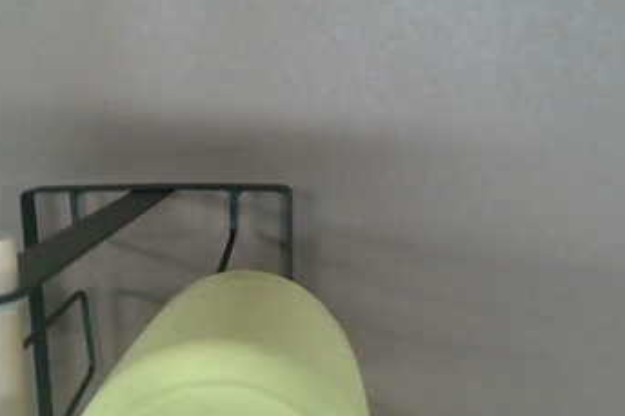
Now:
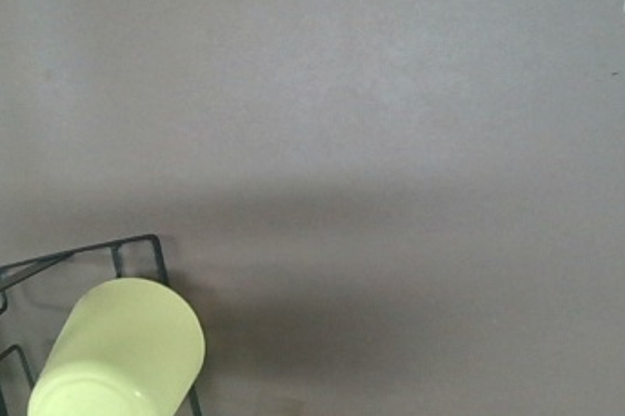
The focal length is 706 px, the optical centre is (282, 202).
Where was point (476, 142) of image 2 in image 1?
out of view
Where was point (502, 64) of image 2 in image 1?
out of view
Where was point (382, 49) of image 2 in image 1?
out of view
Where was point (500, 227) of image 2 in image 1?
out of view
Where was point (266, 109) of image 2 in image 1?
[438, 33]
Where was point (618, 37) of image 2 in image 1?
out of view
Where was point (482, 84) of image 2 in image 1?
out of view
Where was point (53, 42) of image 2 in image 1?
out of view
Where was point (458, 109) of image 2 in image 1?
out of view
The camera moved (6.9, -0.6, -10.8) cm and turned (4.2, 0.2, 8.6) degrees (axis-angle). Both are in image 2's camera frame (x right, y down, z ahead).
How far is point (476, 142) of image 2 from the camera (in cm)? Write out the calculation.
Match in image 1: out of view, so can't triangulate
Depth by eye ~ 42.8 cm
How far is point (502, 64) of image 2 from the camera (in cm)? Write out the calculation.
Match in image 1: out of view, so can't triangulate
Depth by eye ~ 42.2 cm
